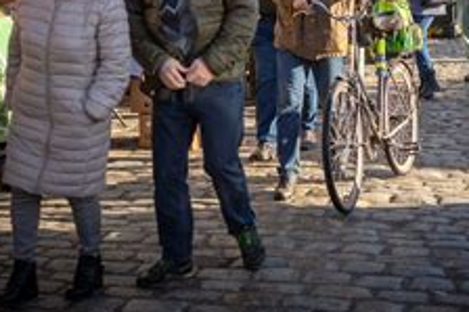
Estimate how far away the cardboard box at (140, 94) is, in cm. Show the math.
Edge pixels: (136, 77), (141, 114)
Physical size ≈ 28.1 cm
Apparent size = sqrt((141 - 136)^2 + (114 - 77)^2) = 37 px
Focal length ≈ 1060 px
Depth = focal length * physical size / apparent size = 1060 * 28.1 / 37 = 805.0 cm
